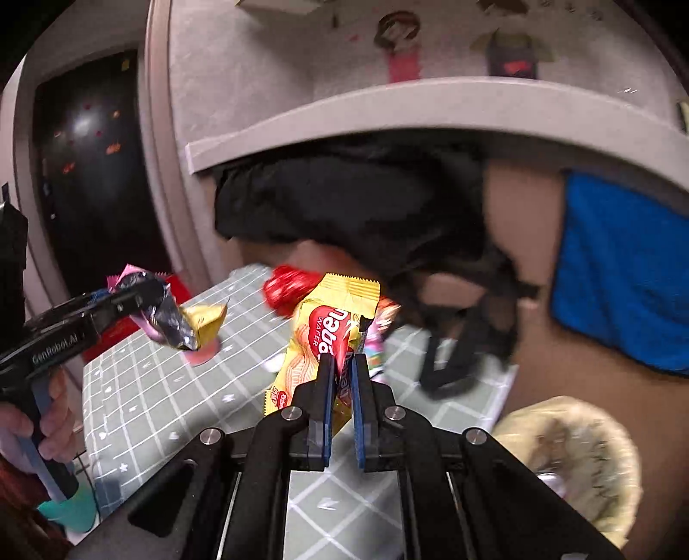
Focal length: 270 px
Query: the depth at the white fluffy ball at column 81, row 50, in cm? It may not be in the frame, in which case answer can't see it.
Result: can't see it
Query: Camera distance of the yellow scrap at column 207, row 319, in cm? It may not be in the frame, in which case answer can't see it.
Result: 15.2 centimetres
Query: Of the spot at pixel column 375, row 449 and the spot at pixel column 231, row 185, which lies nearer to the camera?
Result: The spot at pixel column 375, row 449
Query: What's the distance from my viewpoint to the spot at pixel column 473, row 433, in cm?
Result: 6.7 centimetres
